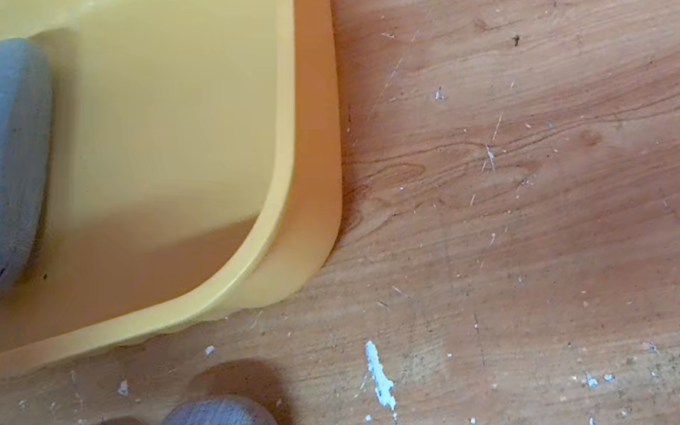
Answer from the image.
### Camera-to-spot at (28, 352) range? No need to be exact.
approx. 23cm

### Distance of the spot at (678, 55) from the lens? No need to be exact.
approx. 20cm

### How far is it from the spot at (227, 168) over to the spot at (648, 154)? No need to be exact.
approx. 22cm

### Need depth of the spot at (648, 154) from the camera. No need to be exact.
approx. 20cm

